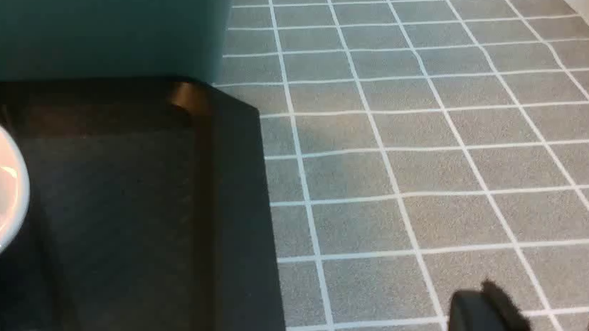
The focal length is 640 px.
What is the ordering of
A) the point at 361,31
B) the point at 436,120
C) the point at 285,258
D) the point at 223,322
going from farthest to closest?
1. the point at 361,31
2. the point at 436,120
3. the point at 285,258
4. the point at 223,322

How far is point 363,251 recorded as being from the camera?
0.297 meters

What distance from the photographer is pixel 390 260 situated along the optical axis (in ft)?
0.961

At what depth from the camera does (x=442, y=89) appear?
1.326 ft

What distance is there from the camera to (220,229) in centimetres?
28.0

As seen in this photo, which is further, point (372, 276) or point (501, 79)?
point (501, 79)

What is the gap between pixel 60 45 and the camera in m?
0.371

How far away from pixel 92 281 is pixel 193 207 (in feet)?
0.201

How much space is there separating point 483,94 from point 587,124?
2.46 inches

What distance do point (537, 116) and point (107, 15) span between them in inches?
9.91

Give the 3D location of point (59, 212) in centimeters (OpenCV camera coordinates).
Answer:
(-11.6, 2.3, 32.1)

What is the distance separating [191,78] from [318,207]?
12.4 centimetres

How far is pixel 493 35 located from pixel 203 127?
227 millimetres

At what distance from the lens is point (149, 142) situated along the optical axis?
1.193 ft

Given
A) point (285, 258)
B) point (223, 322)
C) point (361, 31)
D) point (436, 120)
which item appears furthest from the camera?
point (361, 31)

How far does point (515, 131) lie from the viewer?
36.8cm

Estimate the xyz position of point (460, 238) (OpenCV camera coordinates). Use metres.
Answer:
(0.078, 0.034, 0.302)

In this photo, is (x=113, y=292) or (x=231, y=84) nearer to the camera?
(x=113, y=292)

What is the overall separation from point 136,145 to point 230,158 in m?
0.072

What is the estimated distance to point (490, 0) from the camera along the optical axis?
0.503 meters

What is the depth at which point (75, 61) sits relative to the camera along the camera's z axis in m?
0.383

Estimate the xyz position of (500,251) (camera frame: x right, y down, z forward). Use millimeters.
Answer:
(94, 39, 295)
